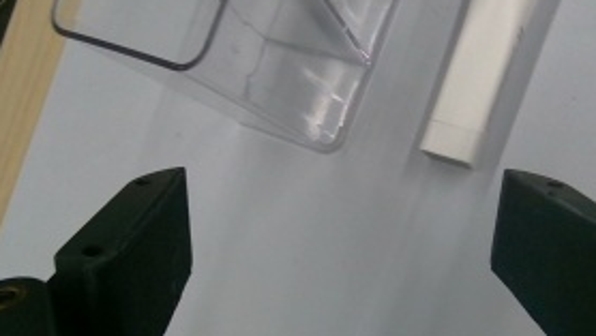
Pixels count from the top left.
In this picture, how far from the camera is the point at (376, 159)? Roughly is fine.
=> About 8 in
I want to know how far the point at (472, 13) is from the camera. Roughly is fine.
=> About 7 in
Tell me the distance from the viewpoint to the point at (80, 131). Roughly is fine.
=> About 11 in
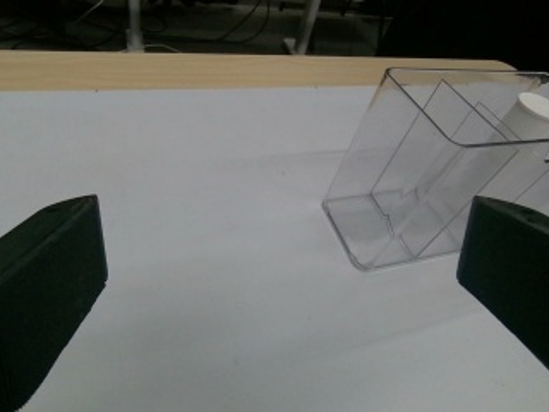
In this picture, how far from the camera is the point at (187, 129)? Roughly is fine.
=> About 11 in
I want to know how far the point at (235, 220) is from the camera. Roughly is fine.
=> About 9 in
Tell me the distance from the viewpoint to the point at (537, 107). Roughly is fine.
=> About 9 in
